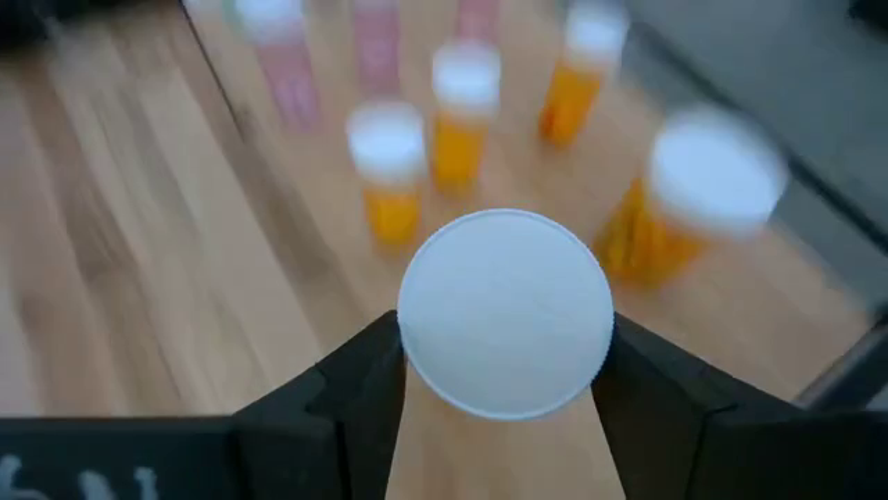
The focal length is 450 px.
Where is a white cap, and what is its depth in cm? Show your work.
Location: (504, 297)
Endpoints: (398, 315), (612, 315)
Span in pixels = 612 - 398 = 214 px
True span ≈ 4.4 cm
Distance from the camera = focal length * true span / span in pixels = 450 * 4.4 / 214 = 9.3 cm
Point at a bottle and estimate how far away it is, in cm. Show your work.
Location: (597, 32)
Endpoints: (556, 67), (606, 81)
Span in pixels = sqrt((606 - 556)^2 + (81 - 67)^2) = 52 px
True span ≈ 2.4 cm
Distance from the camera = focal length * true span / span in pixels = 450 * 2.4 / 52 = 20.8 cm
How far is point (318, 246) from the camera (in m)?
0.37
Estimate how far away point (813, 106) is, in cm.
170.6
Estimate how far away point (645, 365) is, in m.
0.08
